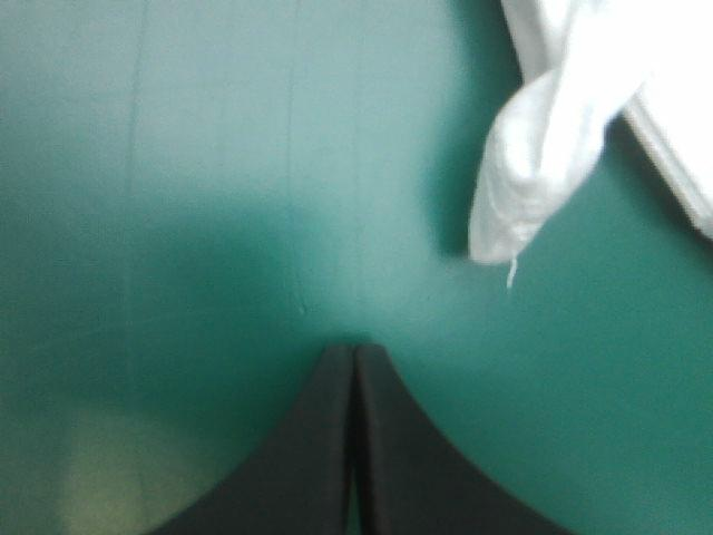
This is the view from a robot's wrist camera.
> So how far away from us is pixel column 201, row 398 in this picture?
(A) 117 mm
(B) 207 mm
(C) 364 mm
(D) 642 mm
A
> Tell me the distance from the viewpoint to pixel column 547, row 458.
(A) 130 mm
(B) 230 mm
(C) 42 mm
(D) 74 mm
A
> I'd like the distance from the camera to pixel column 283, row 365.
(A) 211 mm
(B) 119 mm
B
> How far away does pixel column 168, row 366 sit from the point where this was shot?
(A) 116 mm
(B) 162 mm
A
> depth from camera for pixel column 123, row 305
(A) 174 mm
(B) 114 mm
B
